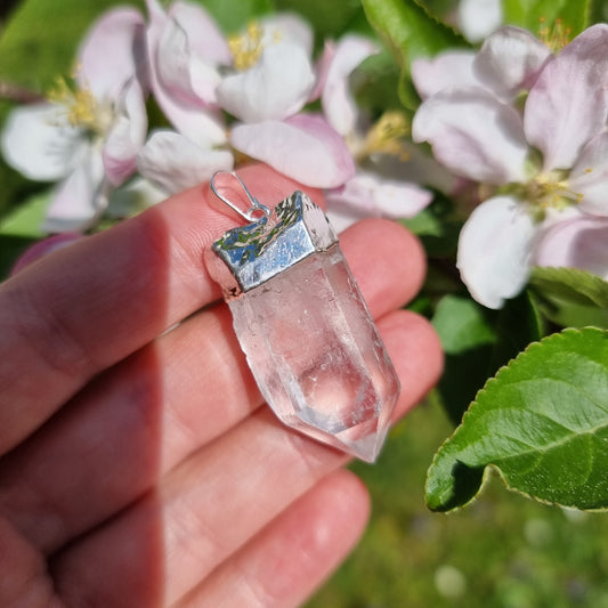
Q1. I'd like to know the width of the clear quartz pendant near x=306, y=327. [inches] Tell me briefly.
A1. About 0.8 inches, judging by the image.

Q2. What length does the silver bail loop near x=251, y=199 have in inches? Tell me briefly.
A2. Roughly 0.5 inches at its longest.

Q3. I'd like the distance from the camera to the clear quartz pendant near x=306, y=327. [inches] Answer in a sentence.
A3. It's roughly 7.0 inches from the lens.

